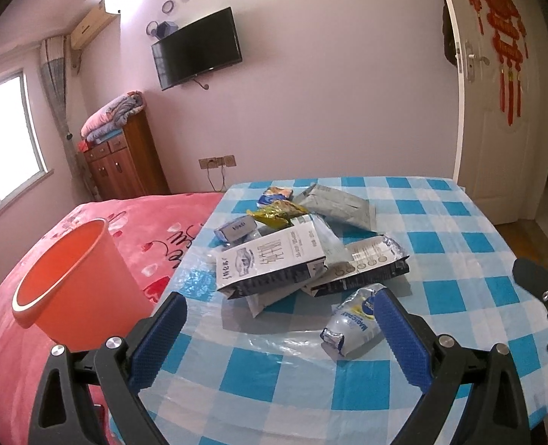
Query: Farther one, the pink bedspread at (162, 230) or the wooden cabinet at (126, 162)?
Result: the wooden cabinet
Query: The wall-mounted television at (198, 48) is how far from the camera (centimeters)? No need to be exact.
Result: around 119 centimeters
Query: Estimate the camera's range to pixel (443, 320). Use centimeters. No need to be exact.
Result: around 21 centimeters
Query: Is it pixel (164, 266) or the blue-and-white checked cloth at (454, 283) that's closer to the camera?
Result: the blue-and-white checked cloth at (454, 283)
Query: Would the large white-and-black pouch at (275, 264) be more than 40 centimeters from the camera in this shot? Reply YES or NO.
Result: NO
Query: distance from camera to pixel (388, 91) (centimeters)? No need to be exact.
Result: around 113 centimeters
